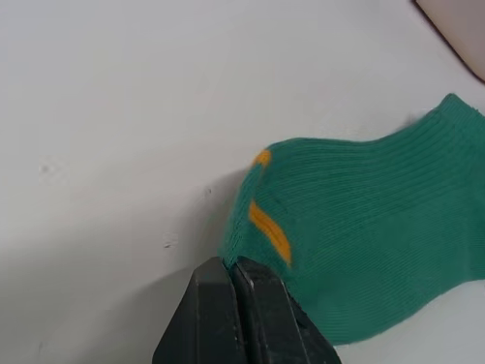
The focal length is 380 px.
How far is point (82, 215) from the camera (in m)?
0.122
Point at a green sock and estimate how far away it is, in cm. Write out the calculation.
Position in the image: (371, 227)
Opposite edges: (348, 141), (399, 322)
Size in the image = √((399 - 348)² + (322 - 141)²) = 188 px
Actual size ≈ 7.1 cm
Depth = focal length · actual size / size in the image = 380 · 7.1 / 188 = 14.4 cm
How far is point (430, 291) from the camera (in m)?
0.150
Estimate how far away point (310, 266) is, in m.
0.124
